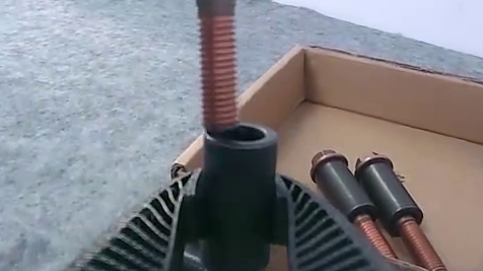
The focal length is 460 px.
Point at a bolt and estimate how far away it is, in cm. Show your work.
Position in the image: (401, 214)
Endpoints: (386, 227), (418, 208)
Apparent size = √((418 - 386)² + (227 - 208)²) = 37 px
Actual size ≈ 1.8 cm
Distance from the camera = focal length · actual size / apparent size = 460 · 1.8 / 37 = 22.4 cm
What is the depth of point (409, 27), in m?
0.485
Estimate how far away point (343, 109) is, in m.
0.336
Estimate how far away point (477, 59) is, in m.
0.450
